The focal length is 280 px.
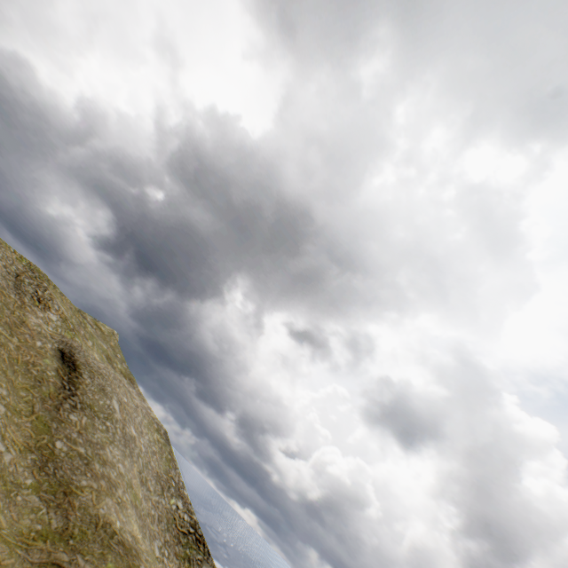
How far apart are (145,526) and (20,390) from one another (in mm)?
17515

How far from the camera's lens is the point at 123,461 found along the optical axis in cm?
2812

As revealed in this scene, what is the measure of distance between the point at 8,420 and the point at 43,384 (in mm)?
6381

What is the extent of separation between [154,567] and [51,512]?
28.1 feet

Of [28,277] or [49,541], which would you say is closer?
[49,541]

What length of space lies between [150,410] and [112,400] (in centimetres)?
2188

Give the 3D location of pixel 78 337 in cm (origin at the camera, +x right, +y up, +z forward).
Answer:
(-2790, -729, 3856)

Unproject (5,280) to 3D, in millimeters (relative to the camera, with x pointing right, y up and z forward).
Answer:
(-30125, 336, 30750)

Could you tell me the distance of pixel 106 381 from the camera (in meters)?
33.6

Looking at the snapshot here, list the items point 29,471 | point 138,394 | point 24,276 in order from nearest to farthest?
point 29,471, point 24,276, point 138,394

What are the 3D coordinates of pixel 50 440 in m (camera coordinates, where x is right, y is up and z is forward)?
(-17.23, -11.54, 20.92)

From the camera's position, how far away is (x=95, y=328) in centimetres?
5791

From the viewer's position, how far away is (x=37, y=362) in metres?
26.5

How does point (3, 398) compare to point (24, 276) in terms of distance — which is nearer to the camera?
point (3, 398)

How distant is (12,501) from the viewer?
1554 cm

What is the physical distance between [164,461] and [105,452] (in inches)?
771

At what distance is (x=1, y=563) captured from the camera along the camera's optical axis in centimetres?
1272

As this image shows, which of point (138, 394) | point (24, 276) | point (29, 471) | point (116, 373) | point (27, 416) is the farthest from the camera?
point (138, 394)

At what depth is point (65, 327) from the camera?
37.2m

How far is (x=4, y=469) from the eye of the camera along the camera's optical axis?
1636 centimetres

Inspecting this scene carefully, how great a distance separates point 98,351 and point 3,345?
26.5 metres

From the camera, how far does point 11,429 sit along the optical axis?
61.7 ft

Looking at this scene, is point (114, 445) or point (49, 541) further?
point (114, 445)
